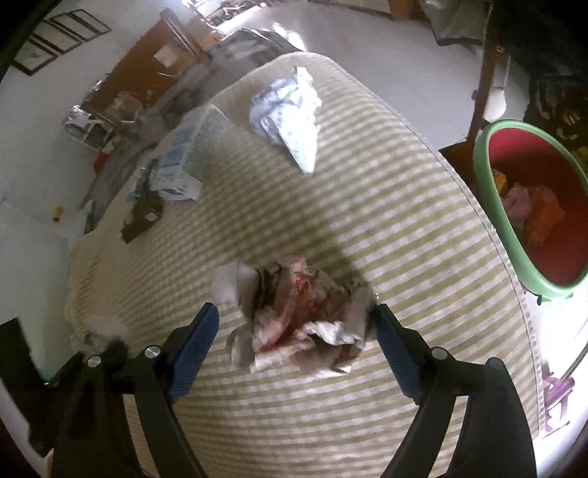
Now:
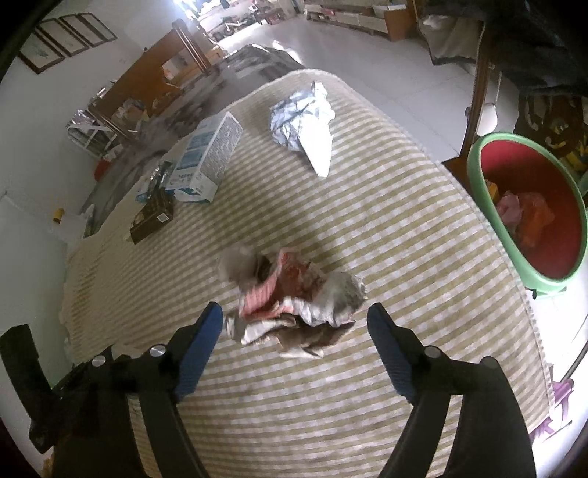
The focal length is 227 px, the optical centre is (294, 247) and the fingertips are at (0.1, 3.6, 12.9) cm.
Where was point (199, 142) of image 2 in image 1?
[182, 138]
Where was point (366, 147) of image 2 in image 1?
[358, 138]
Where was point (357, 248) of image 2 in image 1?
[343, 256]
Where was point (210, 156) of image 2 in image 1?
[192, 153]
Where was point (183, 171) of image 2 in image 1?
[167, 169]
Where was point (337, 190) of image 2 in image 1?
[322, 188]
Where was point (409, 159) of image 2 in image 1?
[406, 152]
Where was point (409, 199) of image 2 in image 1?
[404, 200]
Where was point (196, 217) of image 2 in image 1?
[183, 216]
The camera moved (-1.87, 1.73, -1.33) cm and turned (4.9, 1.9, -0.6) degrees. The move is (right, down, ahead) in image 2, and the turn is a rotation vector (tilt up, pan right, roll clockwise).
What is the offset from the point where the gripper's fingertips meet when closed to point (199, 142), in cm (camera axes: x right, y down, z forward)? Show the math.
In image 1: (182, 138)
Lens distortion: too large to triangulate
Estimated depth ~ 22.3 cm
Right of the camera ~ -11.0 cm
Down from the camera ~ -12.1 cm
From the fingertips = (right, down, depth) - fingertips = (-11.0, -12.1, 22.3) - (0.1, 3.6, 12.9) = (-11.1, -15.7, 9.4) cm
Would the fingertips close on that exact spot? no
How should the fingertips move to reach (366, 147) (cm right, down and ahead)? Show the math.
In image 1: (358, 138)
Lens distortion: too large to triangulate
Estimated depth ~ 18.1 cm
Right of the camera ~ 6.5 cm
Down from the camera ~ -8.9 cm
From the fingertips = (right, down, depth) - fingertips = (6.5, -8.9, 18.1) - (0.1, 3.6, 12.9) = (6.4, -12.5, 5.2) cm
Would the fingertips close on that exact spot? no
